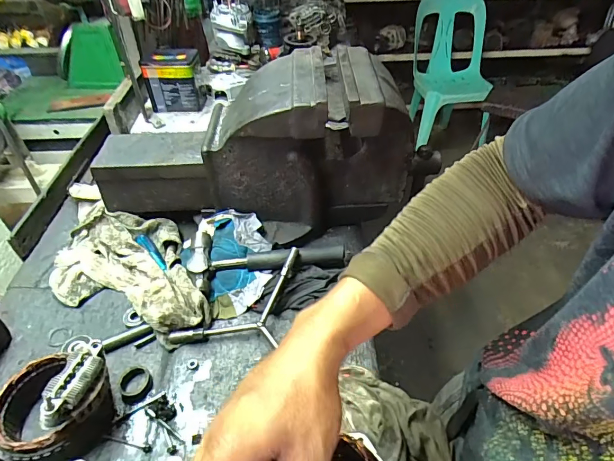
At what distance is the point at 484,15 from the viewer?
232.6 cm

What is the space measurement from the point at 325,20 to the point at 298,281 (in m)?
0.988

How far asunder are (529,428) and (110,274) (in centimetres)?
60.6

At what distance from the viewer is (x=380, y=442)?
0.414 metres

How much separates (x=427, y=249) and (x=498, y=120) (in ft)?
6.574

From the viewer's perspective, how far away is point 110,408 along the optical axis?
1.588 ft

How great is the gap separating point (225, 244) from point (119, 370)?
9.17 inches

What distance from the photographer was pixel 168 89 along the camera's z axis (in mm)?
978

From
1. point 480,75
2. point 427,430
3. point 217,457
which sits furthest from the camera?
point 480,75

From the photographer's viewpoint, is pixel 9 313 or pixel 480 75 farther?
pixel 480 75

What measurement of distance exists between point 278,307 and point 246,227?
5.97 inches

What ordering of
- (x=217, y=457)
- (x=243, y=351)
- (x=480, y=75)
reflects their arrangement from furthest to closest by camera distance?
(x=480, y=75), (x=243, y=351), (x=217, y=457)

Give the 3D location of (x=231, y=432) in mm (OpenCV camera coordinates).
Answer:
(-43, 115, 225)

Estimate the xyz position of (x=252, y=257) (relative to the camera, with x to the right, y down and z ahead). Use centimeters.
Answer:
(-8.7, 4.3, 62.3)

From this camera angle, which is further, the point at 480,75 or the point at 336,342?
the point at 480,75

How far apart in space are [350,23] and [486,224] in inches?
92.04

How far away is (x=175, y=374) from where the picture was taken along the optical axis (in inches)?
21.14

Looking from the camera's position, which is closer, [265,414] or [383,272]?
[265,414]

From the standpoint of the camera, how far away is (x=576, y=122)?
26.2cm

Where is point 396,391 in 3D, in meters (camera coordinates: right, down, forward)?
(0.107, 0.192, 0.471)

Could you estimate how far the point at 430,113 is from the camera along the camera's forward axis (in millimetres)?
2255

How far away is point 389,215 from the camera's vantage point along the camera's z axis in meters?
0.713

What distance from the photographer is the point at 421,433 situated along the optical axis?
42.3 cm
